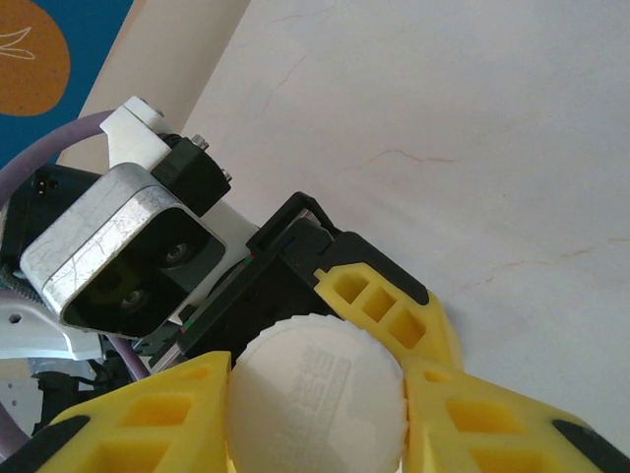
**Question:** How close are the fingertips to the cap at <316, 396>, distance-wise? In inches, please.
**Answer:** Estimated at 0.6 inches.

